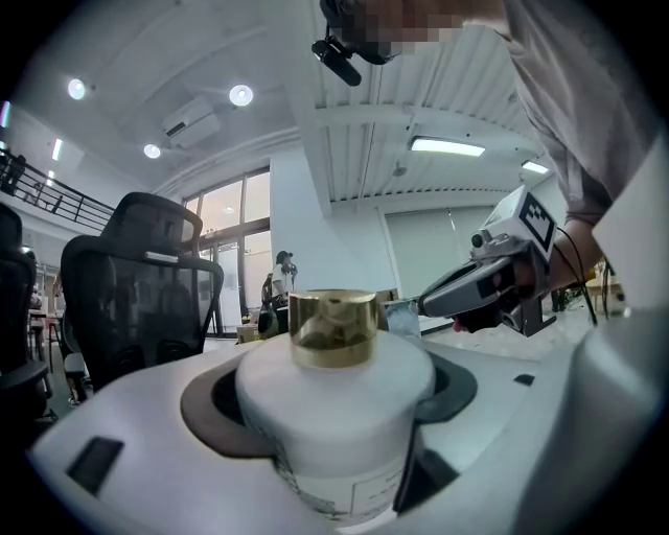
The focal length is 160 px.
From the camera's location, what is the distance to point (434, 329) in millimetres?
2706

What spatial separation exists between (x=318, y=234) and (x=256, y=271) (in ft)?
5.565

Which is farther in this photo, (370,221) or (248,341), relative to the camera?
(370,221)

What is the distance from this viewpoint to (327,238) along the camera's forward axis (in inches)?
123.72

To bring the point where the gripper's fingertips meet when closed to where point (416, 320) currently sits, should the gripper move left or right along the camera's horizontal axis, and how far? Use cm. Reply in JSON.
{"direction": "right", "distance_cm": 129.4}

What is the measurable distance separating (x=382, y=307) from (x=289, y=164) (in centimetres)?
390.7

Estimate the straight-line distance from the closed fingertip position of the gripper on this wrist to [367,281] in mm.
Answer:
2946

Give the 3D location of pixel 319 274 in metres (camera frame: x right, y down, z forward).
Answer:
(-0.285, 0.173, 3.019)

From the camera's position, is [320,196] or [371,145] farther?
[320,196]

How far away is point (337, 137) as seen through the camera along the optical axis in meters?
1.659

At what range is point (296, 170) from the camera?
11.322ft

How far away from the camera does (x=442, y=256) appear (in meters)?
3.134

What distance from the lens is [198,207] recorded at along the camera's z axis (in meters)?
3.844

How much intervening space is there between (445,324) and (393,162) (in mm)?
3203

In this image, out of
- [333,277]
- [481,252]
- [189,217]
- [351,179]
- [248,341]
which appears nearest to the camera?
[481,252]

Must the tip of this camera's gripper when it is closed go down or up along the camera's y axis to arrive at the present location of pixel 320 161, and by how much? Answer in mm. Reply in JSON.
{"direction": "up", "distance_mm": 1349}

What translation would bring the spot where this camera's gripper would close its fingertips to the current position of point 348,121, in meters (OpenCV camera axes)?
(0.141, -1.530, 1.177)

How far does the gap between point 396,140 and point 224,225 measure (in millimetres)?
4325

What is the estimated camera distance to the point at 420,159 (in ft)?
7.044

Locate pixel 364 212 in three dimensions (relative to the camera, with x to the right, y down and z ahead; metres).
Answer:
(0.641, -1.123, 3.232)

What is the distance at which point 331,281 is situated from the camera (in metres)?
2.991

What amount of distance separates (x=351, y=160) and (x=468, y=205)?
3429 millimetres

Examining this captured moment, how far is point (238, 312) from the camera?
336.6 centimetres

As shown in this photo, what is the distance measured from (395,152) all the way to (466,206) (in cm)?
288.0

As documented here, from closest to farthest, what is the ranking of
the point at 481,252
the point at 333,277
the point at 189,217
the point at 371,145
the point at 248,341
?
the point at 481,252 < the point at 189,217 < the point at 371,145 < the point at 248,341 < the point at 333,277

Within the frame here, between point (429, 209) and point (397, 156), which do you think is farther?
point (429, 209)

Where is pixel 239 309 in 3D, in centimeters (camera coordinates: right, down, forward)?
(-224.4, 106.4, 337.2)
